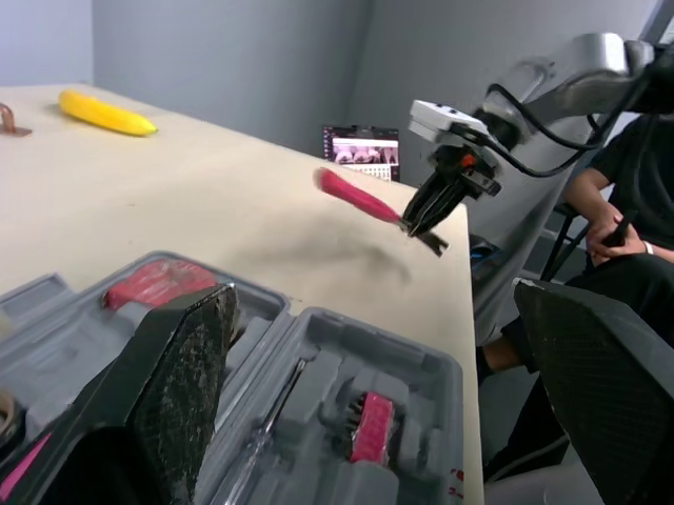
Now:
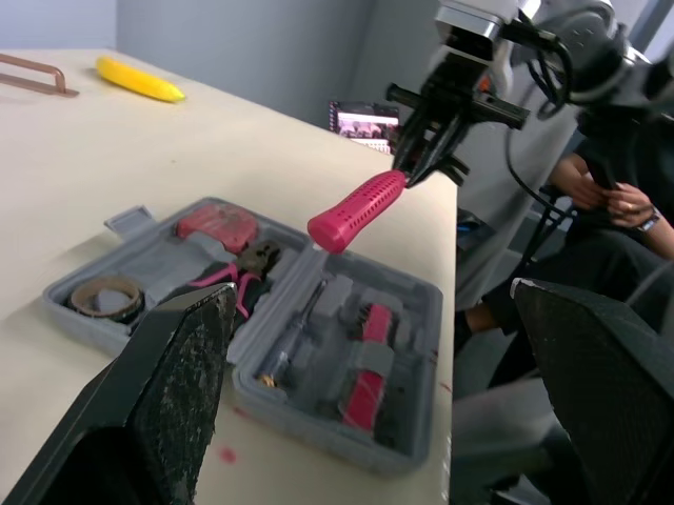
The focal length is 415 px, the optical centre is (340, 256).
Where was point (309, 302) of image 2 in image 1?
[276, 401]
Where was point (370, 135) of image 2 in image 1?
[368, 160]
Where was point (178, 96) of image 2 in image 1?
[149, 129]
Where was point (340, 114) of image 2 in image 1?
[335, 139]
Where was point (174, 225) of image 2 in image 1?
[102, 295]
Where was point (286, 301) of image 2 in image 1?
[243, 404]
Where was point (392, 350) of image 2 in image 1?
[396, 477]
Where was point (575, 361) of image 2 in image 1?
on the gripper
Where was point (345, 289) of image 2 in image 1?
[330, 374]
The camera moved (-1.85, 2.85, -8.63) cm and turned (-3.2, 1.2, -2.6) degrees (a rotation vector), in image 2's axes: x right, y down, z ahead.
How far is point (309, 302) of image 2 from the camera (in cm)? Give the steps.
Same point in image 1: (276, 401)
Lens distortion: small
With the camera's turn undone = (276, 401) rotated by (3.2, -1.2, 2.6) degrees = (262, 373)
Parallax in y = 373 − 302 = 71 px
Pixels from centre = 373 − 256 = 117 px
Depth = (focal length × move down − pixels from centre × move ahead) / parallax = (415 × 2.85 − 117 × (-8.63)) / 71 = (1182.75 − (-1009.71)) / 71 = 2192.46 / 71 = 30.9 cm
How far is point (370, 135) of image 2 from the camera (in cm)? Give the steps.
Same point in image 1: (368, 160)
Lens distortion: small
With the camera's turn undone = (368, 160) rotated by (3.2, -1.2, 2.6) degrees = (365, 137)
Parallax in x = 365 − 370 = -5 px, too small to triangulate
Depth ≈ 109.2 cm
